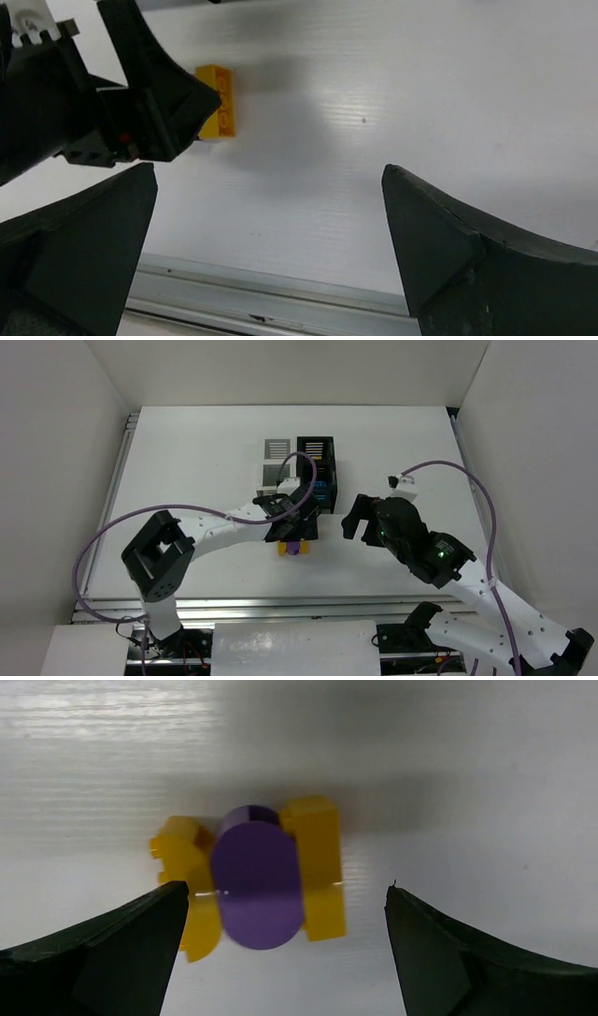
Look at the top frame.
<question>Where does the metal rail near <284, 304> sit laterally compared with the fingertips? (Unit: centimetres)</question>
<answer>right: 0.7</answer>
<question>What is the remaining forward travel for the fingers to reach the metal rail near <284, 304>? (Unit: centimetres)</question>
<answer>2.2</answer>
